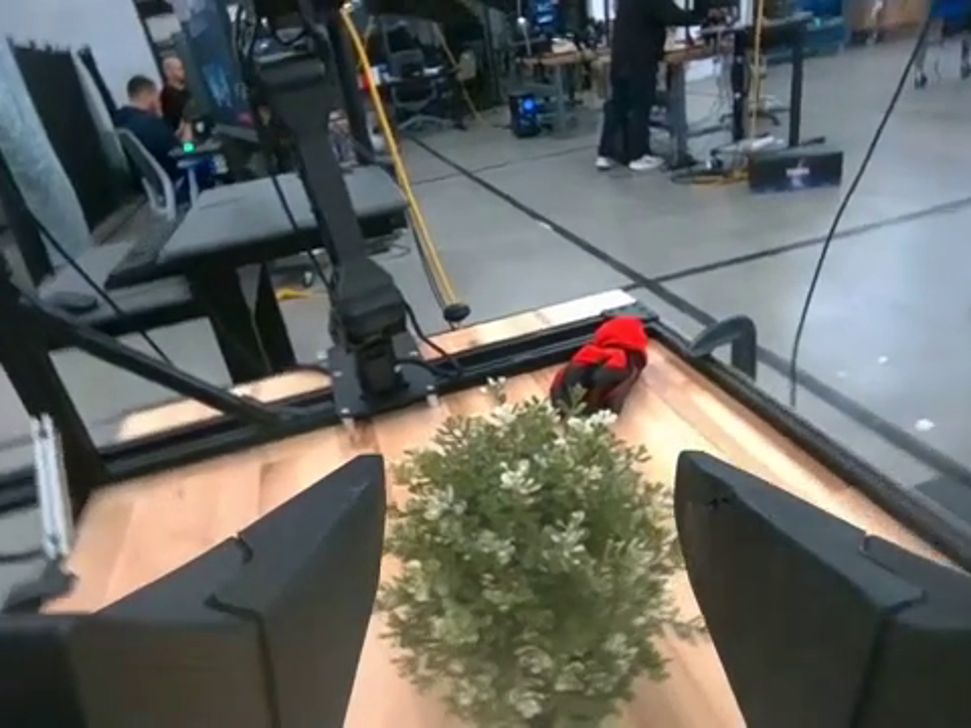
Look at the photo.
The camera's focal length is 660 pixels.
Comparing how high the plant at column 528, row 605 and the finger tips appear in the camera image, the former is lower.
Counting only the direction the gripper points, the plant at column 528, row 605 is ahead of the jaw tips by 7 inches.
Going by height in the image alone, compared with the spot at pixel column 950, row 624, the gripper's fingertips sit higher.
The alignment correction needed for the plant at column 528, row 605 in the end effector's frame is 1 inch right and 7 inches down.
